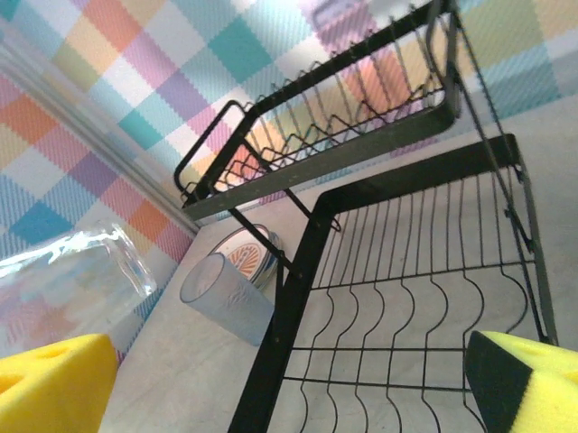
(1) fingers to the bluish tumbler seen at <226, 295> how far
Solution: 385 mm in a straight line.
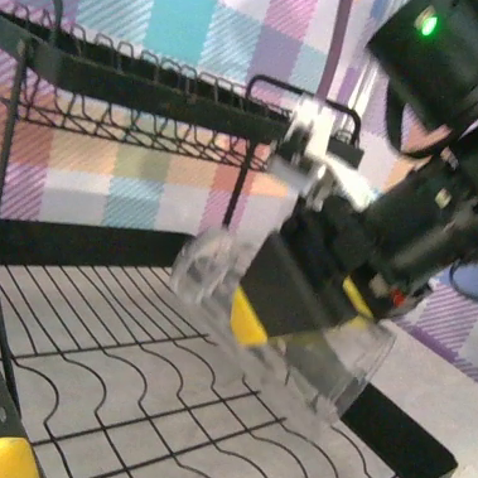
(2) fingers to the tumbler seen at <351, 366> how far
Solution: 199 mm in a straight line.
